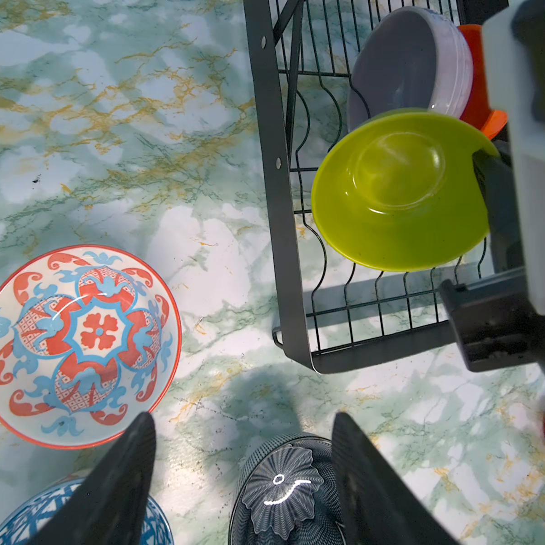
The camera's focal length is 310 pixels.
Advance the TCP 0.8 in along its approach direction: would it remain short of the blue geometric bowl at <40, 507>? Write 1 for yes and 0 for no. 1
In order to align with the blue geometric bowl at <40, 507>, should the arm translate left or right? Left, I think.
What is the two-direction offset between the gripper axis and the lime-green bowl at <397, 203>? Move the gripper 4.8 in to the right and 0.6 in up.
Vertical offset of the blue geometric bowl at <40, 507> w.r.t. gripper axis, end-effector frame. That's 4.9 in down, gripper frame.
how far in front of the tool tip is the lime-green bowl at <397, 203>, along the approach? Approximately 6.5 in.
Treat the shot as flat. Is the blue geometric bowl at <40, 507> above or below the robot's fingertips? In the shot, the blue geometric bowl at <40, 507> is below the robot's fingertips.
